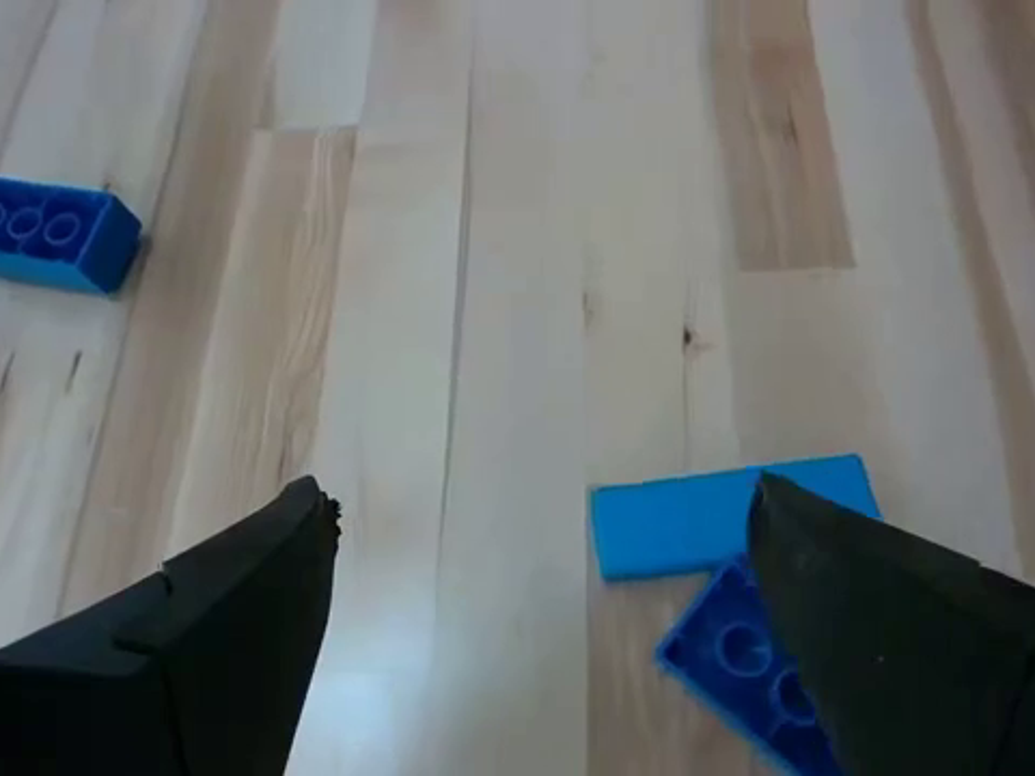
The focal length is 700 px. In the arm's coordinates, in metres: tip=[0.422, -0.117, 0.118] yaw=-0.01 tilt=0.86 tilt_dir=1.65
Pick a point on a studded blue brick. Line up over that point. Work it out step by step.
Studded blue brick: pixel (753, 662)
Going straight down, the gripper lands at: (550, 636)
Gap right in the image ≈ 0.050 m
Gap up in the image ≈ -0.010 m
Image right, in the arm's axes = (cos(yaw), sin(yaw)) = (cos(-0.01), sin(-0.01)) = (1.000, -0.010)
Image up, in the arm's axes = (-sin(yaw), cos(yaw)) = (0.010, 1.000)
Move = gap right * image right + gap up * image up = 0.050 * (1.000, -0.010) + (-0.010) * (0.010, 1.000) = (0.050, -0.011) m
Target = tip + move = (0.422, -0.117) + (0.050, -0.011) = (0.472, -0.128) m
Distance to move = sqrt(0.050^2 + (-0.011)^2) = 0.051 m
Lined up before moving (within 0.02 m)? 0.051 >= 0.02, so no
